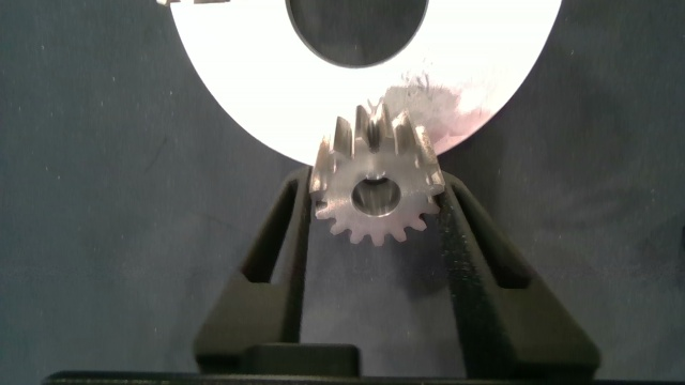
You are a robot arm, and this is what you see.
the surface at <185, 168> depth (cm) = 17
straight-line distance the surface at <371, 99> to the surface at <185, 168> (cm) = 10
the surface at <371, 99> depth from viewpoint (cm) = 14
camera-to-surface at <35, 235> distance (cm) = 20
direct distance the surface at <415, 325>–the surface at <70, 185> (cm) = 21
